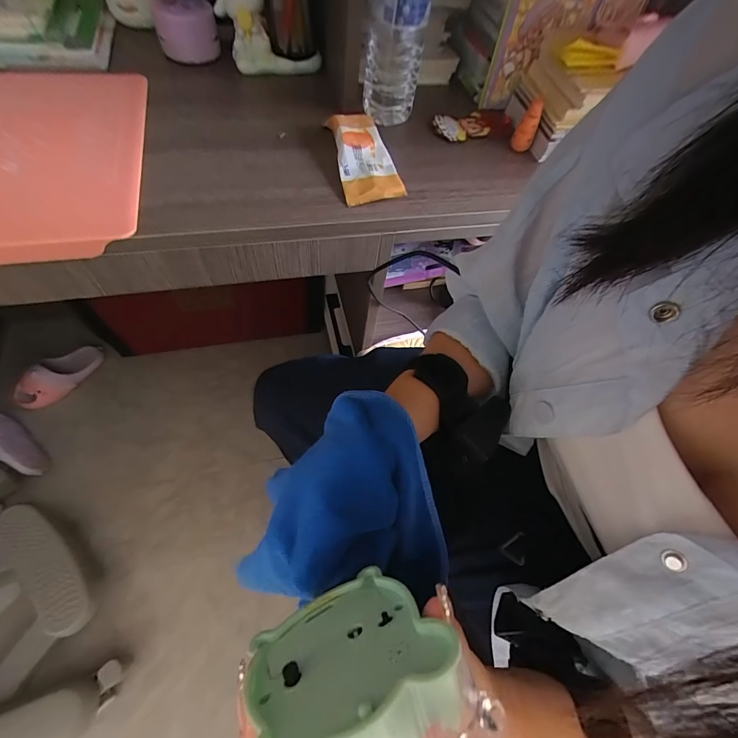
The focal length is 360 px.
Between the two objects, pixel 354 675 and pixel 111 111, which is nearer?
pixel 354 675

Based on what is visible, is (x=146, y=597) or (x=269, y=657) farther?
(x=146, y=597)

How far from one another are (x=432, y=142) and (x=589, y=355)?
0.440 m

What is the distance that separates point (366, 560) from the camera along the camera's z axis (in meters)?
0.206

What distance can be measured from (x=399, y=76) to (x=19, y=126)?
457 millimetres

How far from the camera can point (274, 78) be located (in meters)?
0.564

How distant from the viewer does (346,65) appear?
0.541 meters

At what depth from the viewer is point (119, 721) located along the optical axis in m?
0.702

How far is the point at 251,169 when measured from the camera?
43.1 centimetres

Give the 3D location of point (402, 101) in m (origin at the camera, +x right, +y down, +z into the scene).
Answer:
(0.047, -0.378, 0.508)

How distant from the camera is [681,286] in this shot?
16.2 centimetres

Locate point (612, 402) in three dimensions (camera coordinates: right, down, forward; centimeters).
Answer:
(13.6, 1.8, 20.0)

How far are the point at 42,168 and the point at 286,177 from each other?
0.837ft

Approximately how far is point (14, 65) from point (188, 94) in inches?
9.48

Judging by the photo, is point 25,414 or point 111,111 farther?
point 25,414

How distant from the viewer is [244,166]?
0.431m

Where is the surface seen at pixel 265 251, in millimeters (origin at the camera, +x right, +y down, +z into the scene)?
(-119, -135, 413)

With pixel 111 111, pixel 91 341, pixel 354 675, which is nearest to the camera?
pixel 354 675

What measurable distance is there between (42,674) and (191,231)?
2.984ft

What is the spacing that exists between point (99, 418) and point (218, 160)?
88.5 centimetres

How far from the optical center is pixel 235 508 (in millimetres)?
927

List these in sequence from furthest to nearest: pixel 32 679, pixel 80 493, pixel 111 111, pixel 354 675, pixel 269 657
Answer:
pixel 80 493
pixel 32 679
pixel 111 111
pixel 269 657
pixel 354 675

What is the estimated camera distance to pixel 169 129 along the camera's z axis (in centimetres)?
44.0
